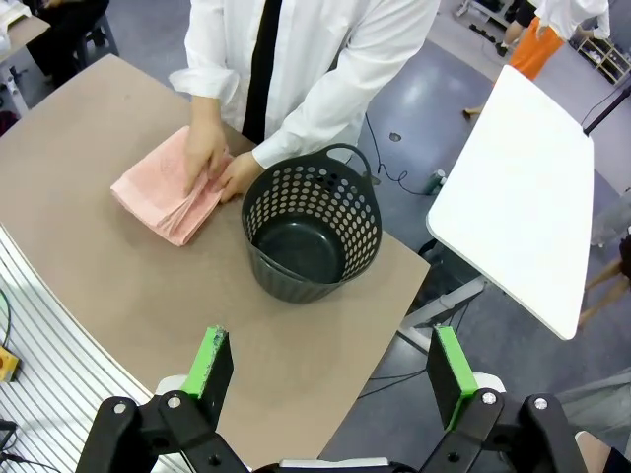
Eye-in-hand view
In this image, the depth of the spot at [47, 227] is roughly 67.2 centimetres.
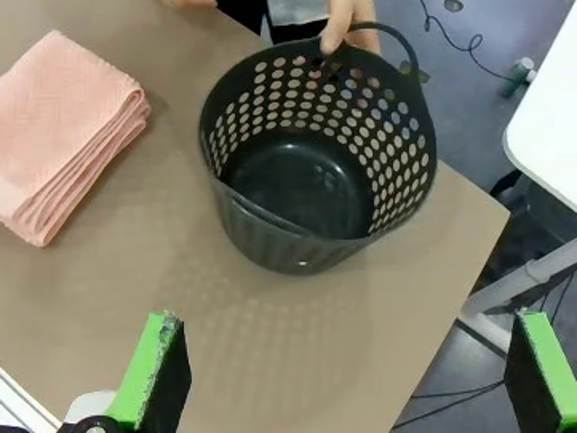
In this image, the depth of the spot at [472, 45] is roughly 205.9 centimetres.
